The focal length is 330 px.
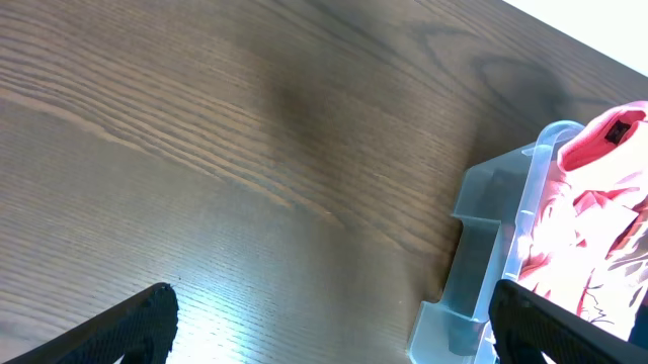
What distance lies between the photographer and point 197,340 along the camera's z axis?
326 mm

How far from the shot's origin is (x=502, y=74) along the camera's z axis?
16.53 inches

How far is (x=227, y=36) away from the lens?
357mm

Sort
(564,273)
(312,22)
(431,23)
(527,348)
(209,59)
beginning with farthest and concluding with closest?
1. (431,23)
2. (312,22)
3. (209,59)
4. (564,273)
5. (527,348)

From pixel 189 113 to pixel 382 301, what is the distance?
0.291m

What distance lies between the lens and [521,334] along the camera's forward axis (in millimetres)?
72

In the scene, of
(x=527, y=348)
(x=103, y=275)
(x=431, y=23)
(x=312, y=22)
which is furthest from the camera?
(x=431, y=23)

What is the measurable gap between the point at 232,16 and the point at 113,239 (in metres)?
0.263

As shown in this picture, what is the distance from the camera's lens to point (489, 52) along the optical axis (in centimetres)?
41.9

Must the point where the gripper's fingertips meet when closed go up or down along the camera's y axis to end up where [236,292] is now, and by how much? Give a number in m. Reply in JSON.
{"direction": "down", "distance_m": 0.079}

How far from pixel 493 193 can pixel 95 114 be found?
0.409 metres

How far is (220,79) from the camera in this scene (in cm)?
35.1

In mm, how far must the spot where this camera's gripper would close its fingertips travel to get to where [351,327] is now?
291

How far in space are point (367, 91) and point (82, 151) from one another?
303 millimetres

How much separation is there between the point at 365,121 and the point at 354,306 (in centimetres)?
20.8

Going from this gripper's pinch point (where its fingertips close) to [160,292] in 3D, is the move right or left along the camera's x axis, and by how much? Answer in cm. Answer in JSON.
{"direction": "left", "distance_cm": 4.5}

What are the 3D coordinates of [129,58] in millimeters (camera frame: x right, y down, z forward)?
(-202, -129, 335)

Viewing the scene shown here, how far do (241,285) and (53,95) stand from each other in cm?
26.4

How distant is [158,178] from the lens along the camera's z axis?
0.331 metres

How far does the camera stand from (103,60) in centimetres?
33.0

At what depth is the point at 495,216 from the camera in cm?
30.8

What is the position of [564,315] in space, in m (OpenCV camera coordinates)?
(0.050, 0.028, 0.068)

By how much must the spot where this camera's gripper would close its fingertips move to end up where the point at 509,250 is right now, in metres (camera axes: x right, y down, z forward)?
(0.145, 0.019, 0.160)

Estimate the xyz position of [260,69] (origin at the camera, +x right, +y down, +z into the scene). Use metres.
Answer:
(-0.071, -0.125, 0.361)

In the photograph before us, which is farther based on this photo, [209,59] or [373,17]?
[373,17]

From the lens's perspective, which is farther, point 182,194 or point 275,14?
point 275,14

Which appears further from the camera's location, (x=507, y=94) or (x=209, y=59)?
(x=507, y=94)
